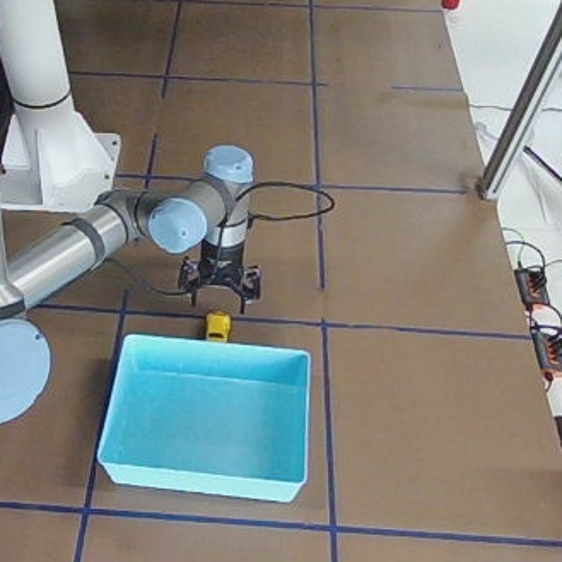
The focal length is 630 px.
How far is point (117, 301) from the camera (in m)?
1.27
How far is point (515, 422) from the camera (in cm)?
111.5
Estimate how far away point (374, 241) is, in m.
1.37
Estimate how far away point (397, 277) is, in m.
1.31
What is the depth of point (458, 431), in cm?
110.6
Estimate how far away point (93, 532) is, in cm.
100.5
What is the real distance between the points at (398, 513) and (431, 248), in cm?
60.2
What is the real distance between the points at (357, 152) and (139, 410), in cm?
86.2
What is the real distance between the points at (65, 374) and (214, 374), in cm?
27.5
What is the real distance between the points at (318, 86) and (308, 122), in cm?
16.6
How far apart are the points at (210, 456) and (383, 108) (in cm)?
107.5
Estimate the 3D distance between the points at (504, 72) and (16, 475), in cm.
181.0
